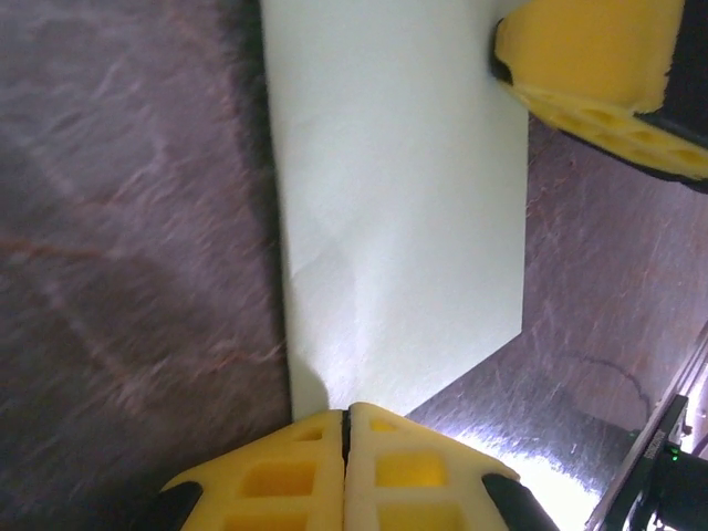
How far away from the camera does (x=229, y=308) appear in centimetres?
7.2

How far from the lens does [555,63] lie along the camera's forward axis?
98mm

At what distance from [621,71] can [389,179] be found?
0.172ft

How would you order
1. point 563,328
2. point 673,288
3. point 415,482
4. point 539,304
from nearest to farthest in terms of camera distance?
point 415,482
point 539,304
point 563,328
point 673,288

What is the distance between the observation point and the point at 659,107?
0.286ft

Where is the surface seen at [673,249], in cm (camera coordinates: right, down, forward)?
(22.9, -1.2, 30.4)

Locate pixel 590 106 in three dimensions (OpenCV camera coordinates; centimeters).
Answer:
(5.4, -3.6, 9.7)

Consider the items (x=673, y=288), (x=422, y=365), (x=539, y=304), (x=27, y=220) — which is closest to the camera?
(x=27, y=220)

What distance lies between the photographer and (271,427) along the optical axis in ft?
0.27

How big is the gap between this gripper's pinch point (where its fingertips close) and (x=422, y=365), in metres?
0.03

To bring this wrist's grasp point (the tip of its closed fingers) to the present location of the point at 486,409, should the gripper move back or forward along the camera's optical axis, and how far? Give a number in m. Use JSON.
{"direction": "forward", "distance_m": 0.050}

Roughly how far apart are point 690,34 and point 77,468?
0.425ft

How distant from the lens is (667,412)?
1.313 ft

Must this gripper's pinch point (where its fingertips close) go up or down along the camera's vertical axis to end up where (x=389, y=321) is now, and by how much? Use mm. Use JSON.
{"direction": "up", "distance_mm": 22}

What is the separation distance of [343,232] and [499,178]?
0.199 ft

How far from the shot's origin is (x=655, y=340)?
314 millimetres

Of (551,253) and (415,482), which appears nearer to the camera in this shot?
(415,482)

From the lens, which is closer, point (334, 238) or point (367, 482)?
point (367, 482)

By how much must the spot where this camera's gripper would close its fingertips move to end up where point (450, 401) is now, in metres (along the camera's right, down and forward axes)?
(0.029, 0.005, 0.033)

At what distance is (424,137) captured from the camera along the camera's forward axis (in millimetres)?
98

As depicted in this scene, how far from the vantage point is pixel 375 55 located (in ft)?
0.28

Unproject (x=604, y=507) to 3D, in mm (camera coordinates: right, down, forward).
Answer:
(177, 166, 297)

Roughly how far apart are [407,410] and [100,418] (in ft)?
0.24

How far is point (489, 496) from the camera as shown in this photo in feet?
0.19

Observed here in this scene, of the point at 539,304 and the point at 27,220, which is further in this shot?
the point at 539,304

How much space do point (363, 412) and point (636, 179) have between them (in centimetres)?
20.6

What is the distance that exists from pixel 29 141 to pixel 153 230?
0.02m
